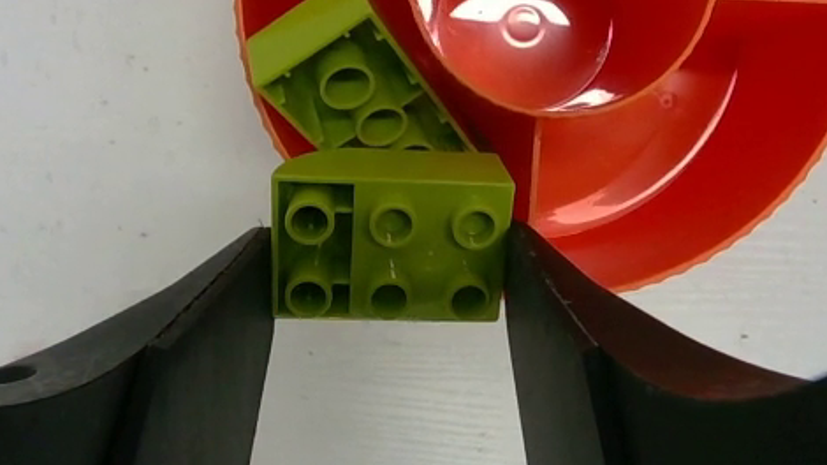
camera-to-green brick at 386,233 distance: 13.5cm
